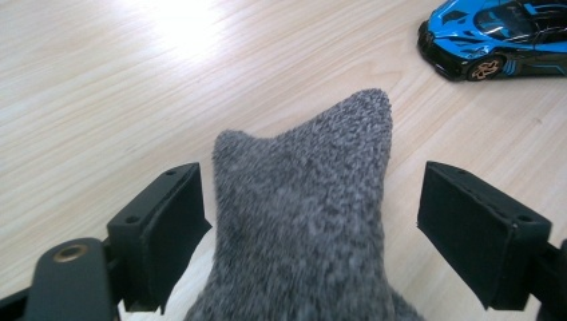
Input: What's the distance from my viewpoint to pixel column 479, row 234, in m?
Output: 0.072 meters.
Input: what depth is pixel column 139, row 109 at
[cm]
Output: 19.0 centimeters.
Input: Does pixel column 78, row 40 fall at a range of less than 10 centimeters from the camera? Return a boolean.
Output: False
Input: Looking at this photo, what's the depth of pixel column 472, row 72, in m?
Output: 0.203 meters.
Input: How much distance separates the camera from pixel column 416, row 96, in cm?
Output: 20.3 centimeters.
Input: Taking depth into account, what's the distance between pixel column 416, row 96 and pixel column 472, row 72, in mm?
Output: 43 millimeters.
